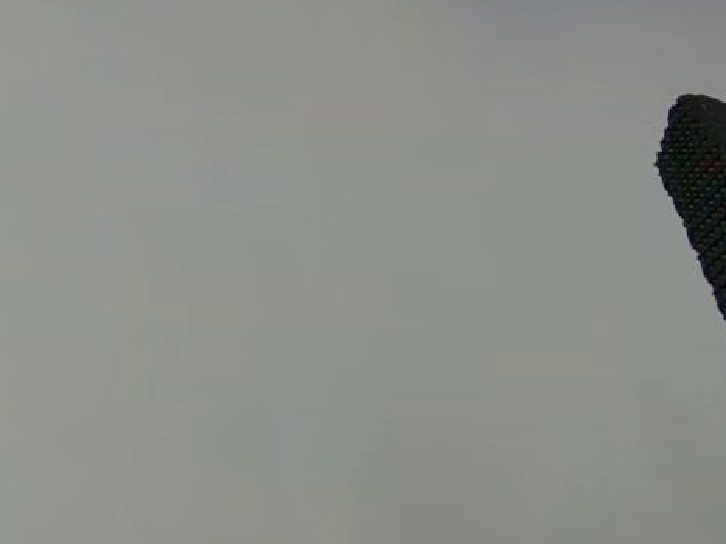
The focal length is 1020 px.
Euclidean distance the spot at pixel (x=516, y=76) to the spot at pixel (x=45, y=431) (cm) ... 24.0
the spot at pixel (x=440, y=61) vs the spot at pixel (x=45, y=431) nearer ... spot at pixel (x=45, y=431)
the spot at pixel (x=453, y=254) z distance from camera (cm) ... 32.8
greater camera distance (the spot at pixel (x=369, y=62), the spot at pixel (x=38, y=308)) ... spot at pixel (x=369, y=62)
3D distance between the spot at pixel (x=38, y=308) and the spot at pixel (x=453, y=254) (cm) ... 13.0
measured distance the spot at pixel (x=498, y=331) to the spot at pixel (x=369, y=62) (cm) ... 14.5
